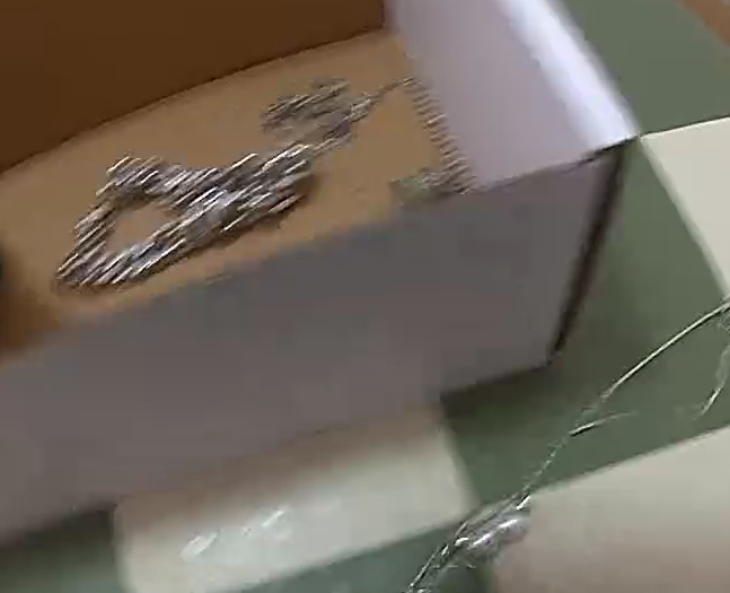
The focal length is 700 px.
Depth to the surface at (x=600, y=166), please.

That's 9 cm.

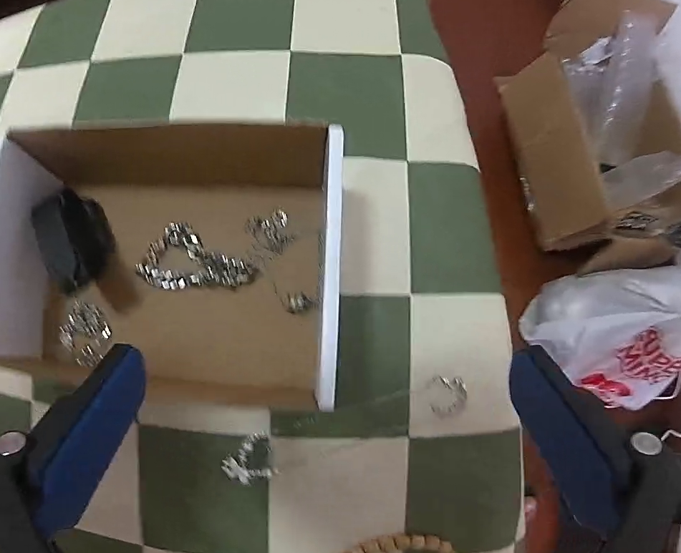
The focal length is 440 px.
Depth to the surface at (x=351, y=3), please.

That's 27 cm.

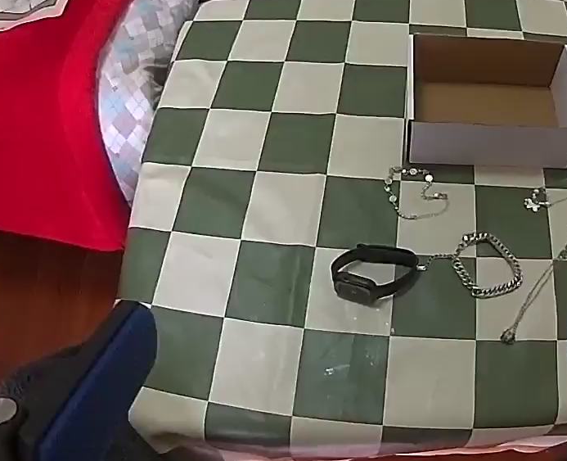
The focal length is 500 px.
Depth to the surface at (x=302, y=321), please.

That's 44 cm.

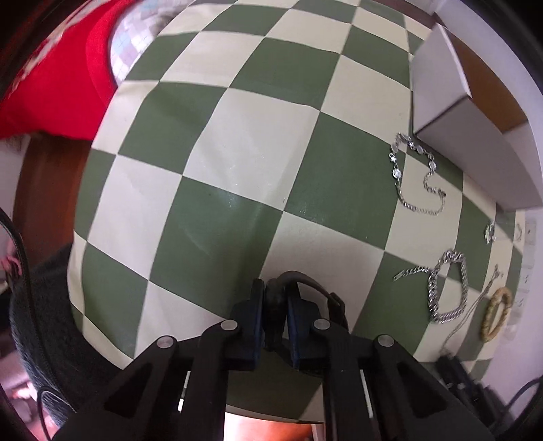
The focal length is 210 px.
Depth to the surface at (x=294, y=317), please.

That's 8 cm.

